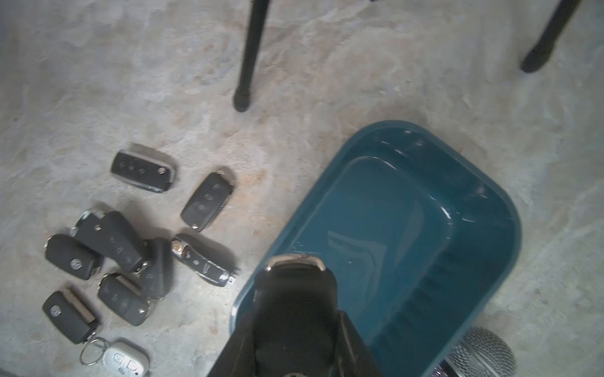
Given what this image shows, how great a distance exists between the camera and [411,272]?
0.789 ft

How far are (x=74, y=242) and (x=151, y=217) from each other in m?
0.10

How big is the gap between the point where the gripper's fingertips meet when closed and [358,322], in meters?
0.19

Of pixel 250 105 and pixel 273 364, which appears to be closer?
pixel 273 364

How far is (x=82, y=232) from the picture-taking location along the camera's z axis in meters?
0.26

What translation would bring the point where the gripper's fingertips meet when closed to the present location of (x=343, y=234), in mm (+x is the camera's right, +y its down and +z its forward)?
(56, -11, 147)

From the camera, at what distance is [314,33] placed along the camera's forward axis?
0.811 feet

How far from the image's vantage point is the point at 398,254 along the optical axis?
240mm

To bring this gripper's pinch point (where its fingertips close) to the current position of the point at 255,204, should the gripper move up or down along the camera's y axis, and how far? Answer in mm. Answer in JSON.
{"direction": "up", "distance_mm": 42}

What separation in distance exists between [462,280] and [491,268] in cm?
2.7

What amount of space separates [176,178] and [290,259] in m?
0.23

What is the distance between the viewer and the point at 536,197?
0.755 ft

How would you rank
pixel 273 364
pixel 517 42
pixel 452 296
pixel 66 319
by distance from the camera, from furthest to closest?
pixel 66 319 > pixel 517 42 > pixel 452 296 > pixel 273 364

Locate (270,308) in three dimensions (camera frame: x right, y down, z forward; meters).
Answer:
(-0.009, 0.038, 0.077)

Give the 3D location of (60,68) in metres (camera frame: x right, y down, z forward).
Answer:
(-0.302, -0.156, 0.273)

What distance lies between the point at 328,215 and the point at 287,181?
0.06 metres

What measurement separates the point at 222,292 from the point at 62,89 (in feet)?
1.05

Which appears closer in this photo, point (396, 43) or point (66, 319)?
point (396, 43)

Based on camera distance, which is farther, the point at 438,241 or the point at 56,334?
the point at 56,334

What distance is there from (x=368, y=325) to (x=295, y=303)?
214mm

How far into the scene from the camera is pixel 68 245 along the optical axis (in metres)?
0.26

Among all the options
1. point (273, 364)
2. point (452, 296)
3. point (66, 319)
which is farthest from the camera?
point (66, 319)

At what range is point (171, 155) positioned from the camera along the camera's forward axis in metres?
0.27

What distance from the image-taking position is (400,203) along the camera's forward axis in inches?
9.33

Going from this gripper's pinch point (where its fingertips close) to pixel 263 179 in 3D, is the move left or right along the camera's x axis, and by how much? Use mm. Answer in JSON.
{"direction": "left", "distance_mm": 38}

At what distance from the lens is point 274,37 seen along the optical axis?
25.1 cm

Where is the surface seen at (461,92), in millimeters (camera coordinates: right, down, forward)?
(186, -109, 234)
